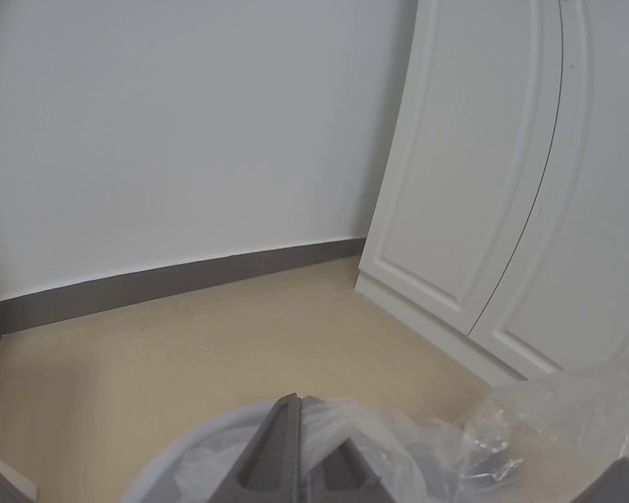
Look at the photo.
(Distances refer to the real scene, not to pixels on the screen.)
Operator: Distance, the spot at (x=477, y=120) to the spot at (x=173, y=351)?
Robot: 86.6 centimetres.
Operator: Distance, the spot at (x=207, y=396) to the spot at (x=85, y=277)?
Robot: 41.6 centimetres.
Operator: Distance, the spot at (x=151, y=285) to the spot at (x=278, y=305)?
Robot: 35.9 centimetres.
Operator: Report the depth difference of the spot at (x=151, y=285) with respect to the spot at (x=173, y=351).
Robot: 12.1 centimetres.
